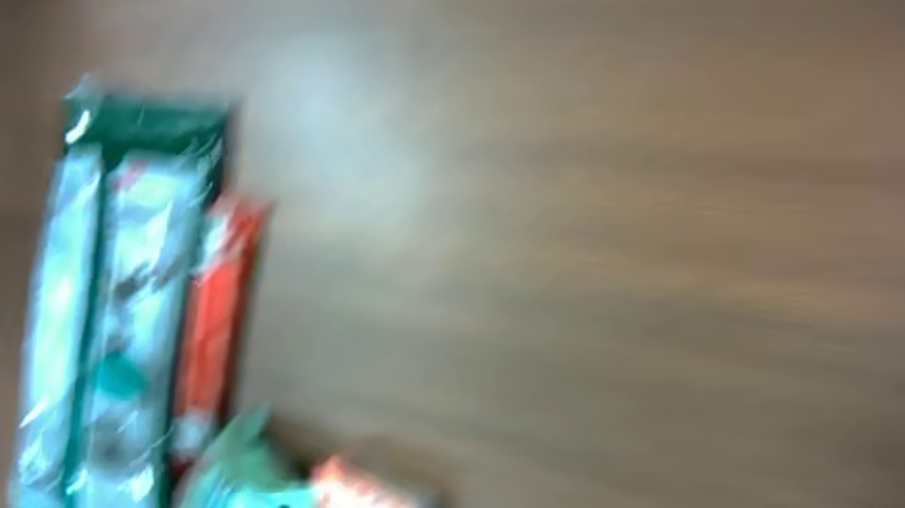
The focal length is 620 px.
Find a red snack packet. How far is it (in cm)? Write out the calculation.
Pixel: (236, 217)
Edge pixels: (181, 473), (239, 196)
Size in the image = √((239 − 181)² + (473 − 196)²) = 283 px
True size ≈ 16.1 cm
Depth = focal length × true size / size in the image = 620 × 16.1 / 283 = 35.3 cm
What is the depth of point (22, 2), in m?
0.407
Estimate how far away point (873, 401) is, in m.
0.220
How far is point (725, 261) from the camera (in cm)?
23.8
